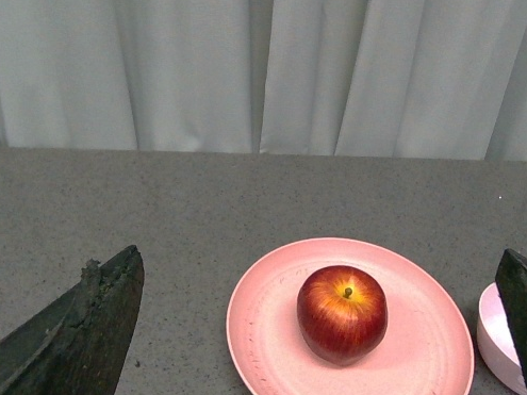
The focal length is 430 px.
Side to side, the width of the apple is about 0.077 metres.
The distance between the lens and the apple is 0.361 metres.
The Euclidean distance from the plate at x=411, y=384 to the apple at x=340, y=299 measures 0.101 metres.
